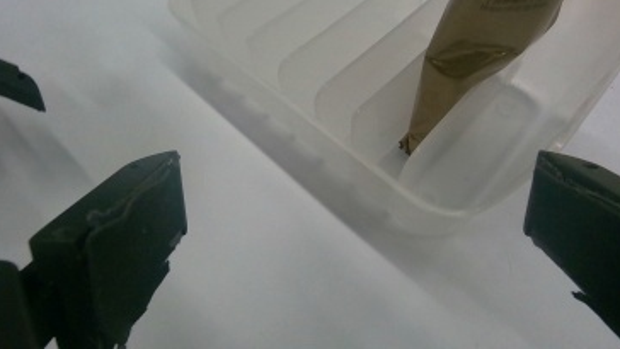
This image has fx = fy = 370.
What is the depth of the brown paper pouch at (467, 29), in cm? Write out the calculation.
Actual size ≈ 3.3 cm
Opposite edges: (441, 15), (516, 55)
Size in pixels = √((516 − 441)² + (55 − 15)²) = 85 px
Distance = focal length × actual size / size in pixels = 370 × 3.3 / 85 = 14.4 cm
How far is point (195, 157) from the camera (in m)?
0.231
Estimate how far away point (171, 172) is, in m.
0.083
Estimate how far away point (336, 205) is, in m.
0.209
